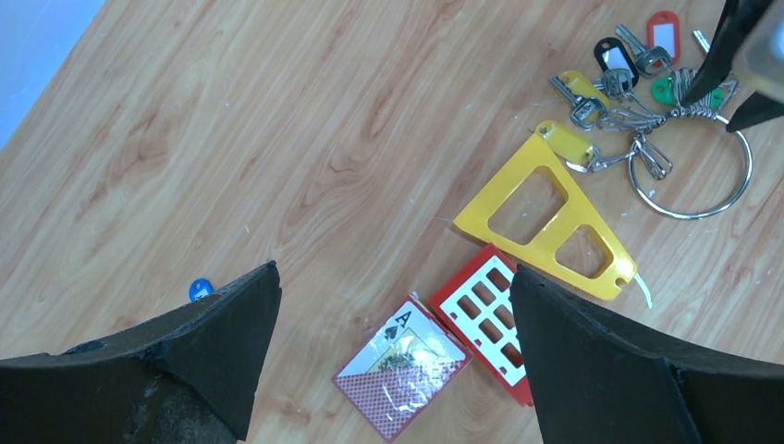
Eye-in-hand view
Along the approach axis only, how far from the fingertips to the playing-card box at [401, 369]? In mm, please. 23
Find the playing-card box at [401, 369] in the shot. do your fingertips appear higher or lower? higher
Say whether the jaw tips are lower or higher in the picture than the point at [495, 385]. higher
